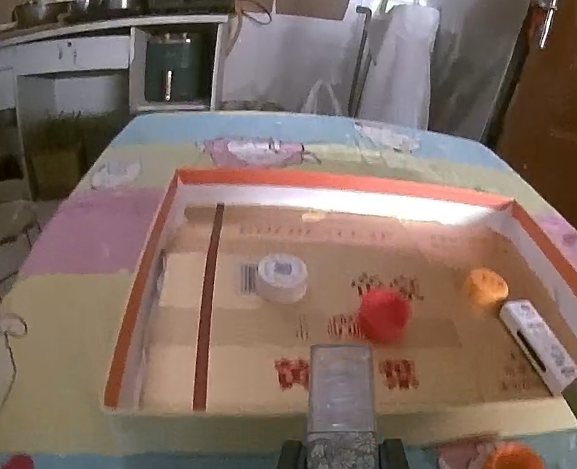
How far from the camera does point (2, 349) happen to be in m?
0.20

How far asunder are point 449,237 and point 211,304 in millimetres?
206

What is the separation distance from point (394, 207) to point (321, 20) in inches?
72.75

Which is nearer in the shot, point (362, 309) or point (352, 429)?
point (352, 429)

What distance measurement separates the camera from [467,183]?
481mm

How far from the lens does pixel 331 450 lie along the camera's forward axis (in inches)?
4.14

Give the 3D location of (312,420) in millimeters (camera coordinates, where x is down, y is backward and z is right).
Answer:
(52, -114, 6)

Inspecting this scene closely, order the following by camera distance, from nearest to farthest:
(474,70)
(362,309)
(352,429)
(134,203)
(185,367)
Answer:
(352,429) < (185,367) < (362,309) < (134,203) < (474,70)

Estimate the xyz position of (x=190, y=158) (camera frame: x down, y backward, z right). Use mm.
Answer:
(-84, -453, -104)

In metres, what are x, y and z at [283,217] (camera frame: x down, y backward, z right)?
(-0.013, -0.343, -0.004)

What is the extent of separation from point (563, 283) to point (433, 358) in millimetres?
146

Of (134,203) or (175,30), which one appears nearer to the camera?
(134,203)

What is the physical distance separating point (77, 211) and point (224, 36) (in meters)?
1.39

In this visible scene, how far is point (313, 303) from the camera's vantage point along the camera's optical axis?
0.835 feet

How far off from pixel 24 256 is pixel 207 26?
1.05 metres

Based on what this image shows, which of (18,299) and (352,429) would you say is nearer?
(352,429)

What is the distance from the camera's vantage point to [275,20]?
187.1 cm

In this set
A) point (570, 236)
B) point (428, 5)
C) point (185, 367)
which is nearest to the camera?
point (185, 367)

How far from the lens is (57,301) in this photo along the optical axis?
9.54 inches

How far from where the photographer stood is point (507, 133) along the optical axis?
3.592 ft

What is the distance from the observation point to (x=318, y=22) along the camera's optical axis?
1.91 m

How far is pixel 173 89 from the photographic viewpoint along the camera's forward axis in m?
1.65

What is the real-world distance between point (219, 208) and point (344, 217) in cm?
10.1
